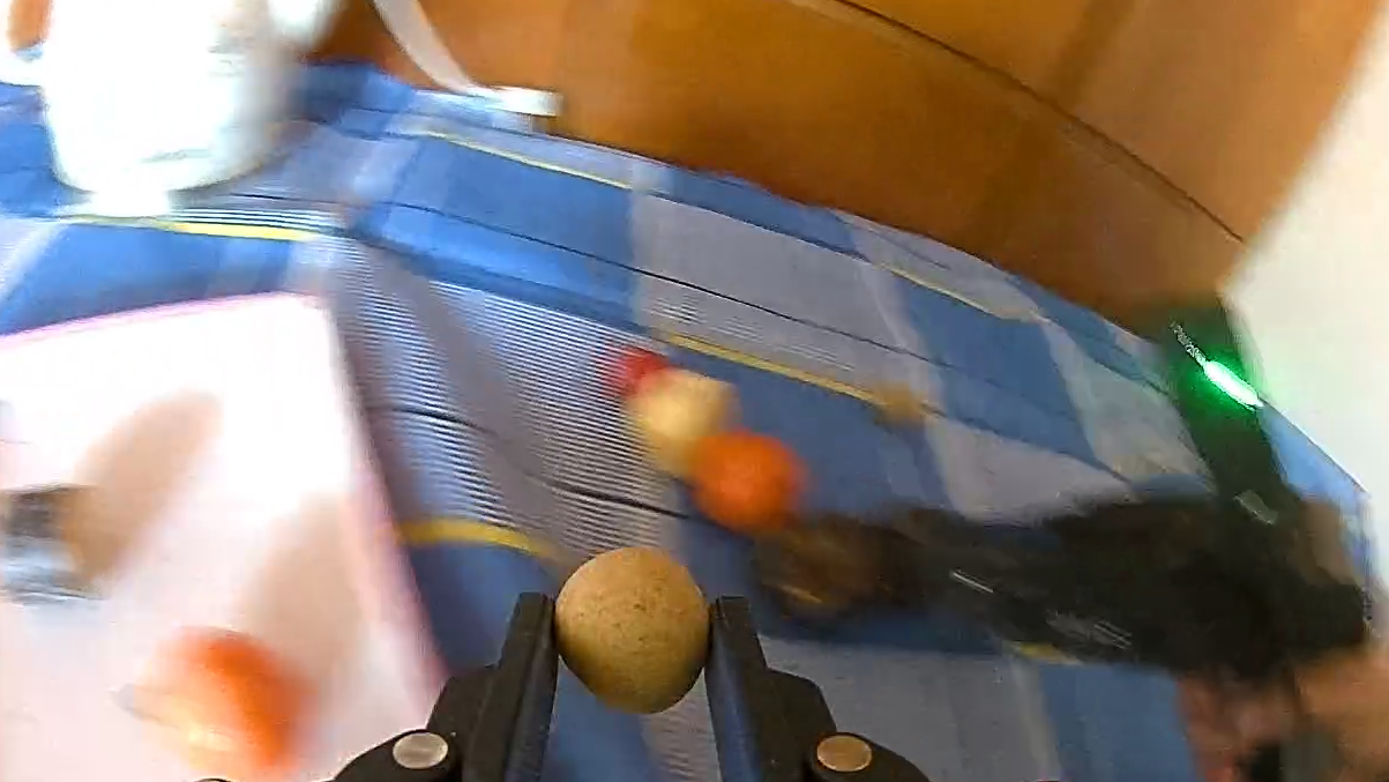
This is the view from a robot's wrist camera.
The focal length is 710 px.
When the blue checked cloth at [488, 261] is moved over to the small tan round fruit at [629, 611], does it end up farther from the camera or closer to it?
Closer.
Hey, how would you shift the white kettle at [180, 22] so it ends up where the blue checked cloth at [488, 261] is? Use the camera's left/right, up/down and forward/back. I need it in mm.
149mm right, 114mm down, 94mm forward.
With an aperture of 50mm, is the gripper wide enough for the small tan round fruit at [629, 611]? (yes/no)
Yes.
Relative to the blue checked cloth at [488, 261], is the small tan round fruit at [629, 611] up or down in the image?
Down.
In image coordinates, is the small tan round fruit at [629, 611] located right or left of the white kettle?
Right.
